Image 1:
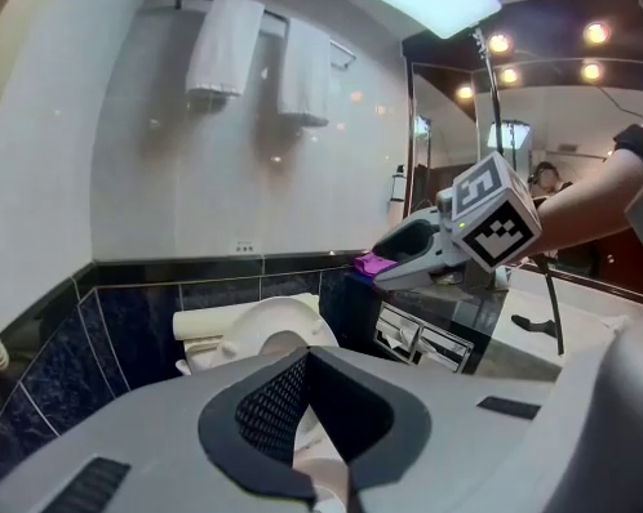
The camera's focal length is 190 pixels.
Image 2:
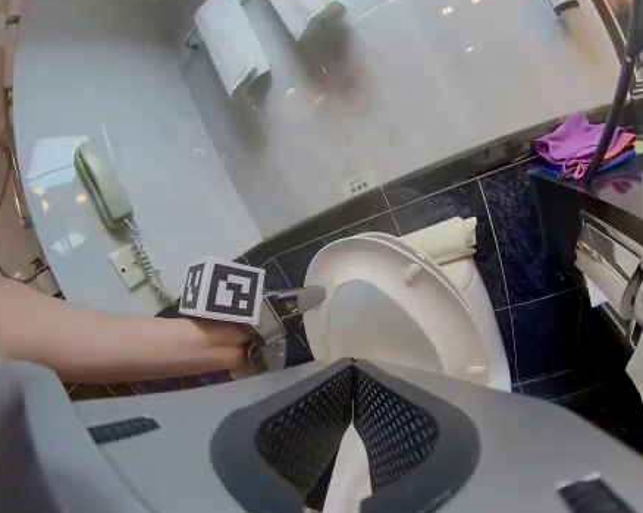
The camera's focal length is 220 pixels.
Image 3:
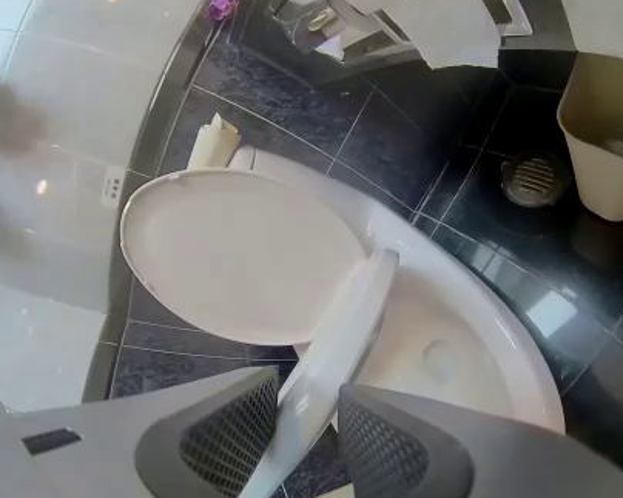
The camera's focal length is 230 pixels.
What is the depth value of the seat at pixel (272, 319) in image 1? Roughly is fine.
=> 42 cm.
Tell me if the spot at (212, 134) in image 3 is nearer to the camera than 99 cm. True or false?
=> True.
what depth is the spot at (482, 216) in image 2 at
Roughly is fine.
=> 45 cm.
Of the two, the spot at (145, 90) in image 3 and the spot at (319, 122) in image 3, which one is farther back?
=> The spot at (319, 122) in image 3.
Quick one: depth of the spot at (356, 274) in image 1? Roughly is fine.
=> 78 cm.
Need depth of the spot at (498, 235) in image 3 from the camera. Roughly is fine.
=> 58 cm.
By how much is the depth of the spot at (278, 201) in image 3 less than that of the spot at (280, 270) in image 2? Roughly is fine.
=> 45 cm.
